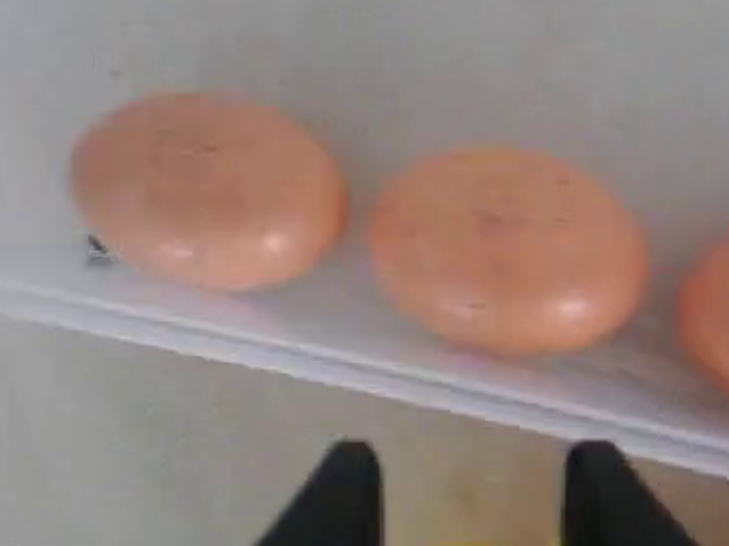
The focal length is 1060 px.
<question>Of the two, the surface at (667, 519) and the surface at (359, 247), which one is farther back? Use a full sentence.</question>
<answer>Of the surface at (667, 519) and the surface at (359, 247), the one sitting further away is the surface at (359, 247).</answer>
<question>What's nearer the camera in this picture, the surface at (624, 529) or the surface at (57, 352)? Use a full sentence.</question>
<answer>Between the surface at (624, 529) and the surface at (57, 352), the one more in the foreground is the surface at (624, 529).</answer>
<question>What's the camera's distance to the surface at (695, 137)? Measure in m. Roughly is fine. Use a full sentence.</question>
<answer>The surface at (695, 137) sits 0.24 m from the camera.</answer>
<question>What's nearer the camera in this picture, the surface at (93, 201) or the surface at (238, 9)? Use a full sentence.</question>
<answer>Comparing the surface at (93, 201) with the surface at (238, 9), the nearer to the camera is the surface at (93, 201).</answer>
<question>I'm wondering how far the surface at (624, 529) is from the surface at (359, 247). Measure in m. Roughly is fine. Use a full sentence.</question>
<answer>The estimated distance from the surface at (624, 529) to the surface at (359, 247) is 0.16 m.</answer>
